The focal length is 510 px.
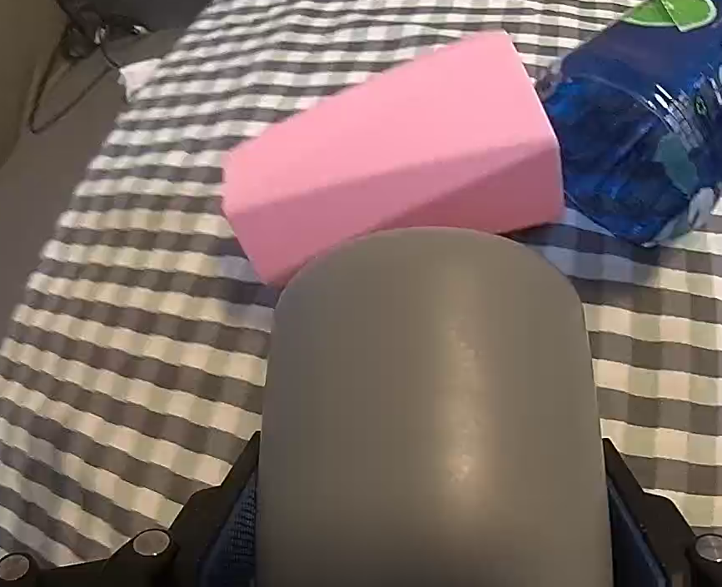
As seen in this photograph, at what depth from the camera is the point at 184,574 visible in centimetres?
7.1

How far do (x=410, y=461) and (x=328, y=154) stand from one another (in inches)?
3.78

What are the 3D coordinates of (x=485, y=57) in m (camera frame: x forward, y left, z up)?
(0.129, -0.033, 0.066)

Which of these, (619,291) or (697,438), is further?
(619,291)

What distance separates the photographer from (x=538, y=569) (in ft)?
0.216

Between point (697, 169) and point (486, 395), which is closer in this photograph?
point (486, 395)

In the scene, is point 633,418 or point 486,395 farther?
point 633,418

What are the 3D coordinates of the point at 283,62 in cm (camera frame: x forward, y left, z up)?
(26.1, 4.5, 12.6)

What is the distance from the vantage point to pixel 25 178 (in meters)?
0.675

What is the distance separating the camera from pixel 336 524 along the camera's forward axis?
0.073m

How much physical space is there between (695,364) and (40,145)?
903 mm

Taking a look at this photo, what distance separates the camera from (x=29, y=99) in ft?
2.516

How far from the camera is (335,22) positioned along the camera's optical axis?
0.897 feet

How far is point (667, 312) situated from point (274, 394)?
126mm

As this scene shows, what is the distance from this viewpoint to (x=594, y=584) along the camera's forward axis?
68 mm

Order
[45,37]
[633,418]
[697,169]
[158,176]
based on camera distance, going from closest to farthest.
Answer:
[697,169] → [633,418] → [158,176] → [45,37]

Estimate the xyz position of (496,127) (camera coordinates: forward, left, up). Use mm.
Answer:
(127, -35, 44)

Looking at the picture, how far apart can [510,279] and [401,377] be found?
0.088 ft

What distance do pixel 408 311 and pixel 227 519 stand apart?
4.9 centimetres

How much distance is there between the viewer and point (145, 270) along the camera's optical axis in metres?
0.211

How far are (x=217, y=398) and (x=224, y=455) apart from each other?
0.068 ft

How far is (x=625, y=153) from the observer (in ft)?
0.405

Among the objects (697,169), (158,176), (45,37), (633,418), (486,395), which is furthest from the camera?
(45,37)
